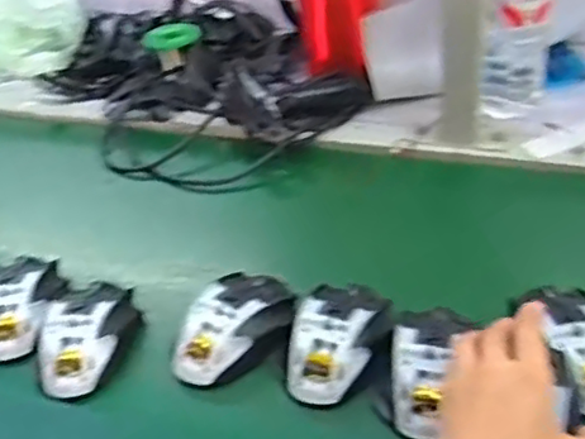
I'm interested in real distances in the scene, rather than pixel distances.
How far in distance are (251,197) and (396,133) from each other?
0.171m

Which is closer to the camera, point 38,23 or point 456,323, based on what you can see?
point 456,323

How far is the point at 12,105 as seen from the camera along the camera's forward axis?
3.312ft

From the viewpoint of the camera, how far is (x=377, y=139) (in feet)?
2.640

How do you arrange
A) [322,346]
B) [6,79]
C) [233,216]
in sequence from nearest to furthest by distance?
[322,346] → [233,216] → [6,79]

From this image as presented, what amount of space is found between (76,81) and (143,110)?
14.3 cm

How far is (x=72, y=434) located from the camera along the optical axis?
53.1cm

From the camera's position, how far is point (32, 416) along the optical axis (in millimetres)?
544

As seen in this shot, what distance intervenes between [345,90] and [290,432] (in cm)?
44.8

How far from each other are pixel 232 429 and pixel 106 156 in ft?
1.409

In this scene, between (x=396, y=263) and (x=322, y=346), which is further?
(x=396, y=263)

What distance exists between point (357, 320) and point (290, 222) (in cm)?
24.7

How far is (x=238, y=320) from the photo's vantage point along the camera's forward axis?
1.881 ft

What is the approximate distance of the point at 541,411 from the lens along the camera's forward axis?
0.427 metres

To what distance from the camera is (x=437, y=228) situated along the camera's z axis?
73.5 cm

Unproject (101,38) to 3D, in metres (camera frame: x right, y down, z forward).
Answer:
(-0.263, -0.249, 1.038)

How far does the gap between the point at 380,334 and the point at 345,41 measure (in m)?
0.444

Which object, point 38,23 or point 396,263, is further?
point 38,23

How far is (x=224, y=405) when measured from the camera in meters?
0.545

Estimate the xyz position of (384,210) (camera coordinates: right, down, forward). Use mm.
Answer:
(91, -8, 747)

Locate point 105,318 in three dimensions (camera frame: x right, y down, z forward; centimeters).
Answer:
(-14.7, 7.8, 58.6)

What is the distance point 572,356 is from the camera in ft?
1.705

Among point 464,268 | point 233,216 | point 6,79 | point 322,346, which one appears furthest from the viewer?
point 6,79
